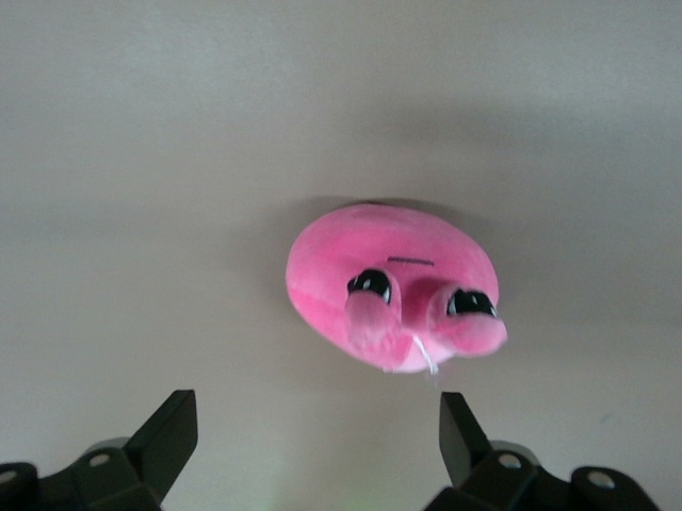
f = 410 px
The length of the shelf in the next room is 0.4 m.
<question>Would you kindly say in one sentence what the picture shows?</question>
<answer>A pink plush toy with black-and-white eyes lies on a plain pale surface, with two black gripper fingers at the bottom edge.</answer>
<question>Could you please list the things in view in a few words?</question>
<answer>Pink plush toy, two black gripper fingers, pale surface</answer>
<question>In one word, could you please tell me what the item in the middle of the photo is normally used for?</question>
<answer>Play</answer>
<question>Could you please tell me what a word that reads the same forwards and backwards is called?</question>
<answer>A word that reads the same forwards and backwards is called a palindrome.</answer>
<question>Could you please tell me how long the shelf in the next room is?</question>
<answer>The shelf in the next room is 0.4 m long.</answer>
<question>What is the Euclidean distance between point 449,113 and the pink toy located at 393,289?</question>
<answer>Close to 0.206m.</answer>
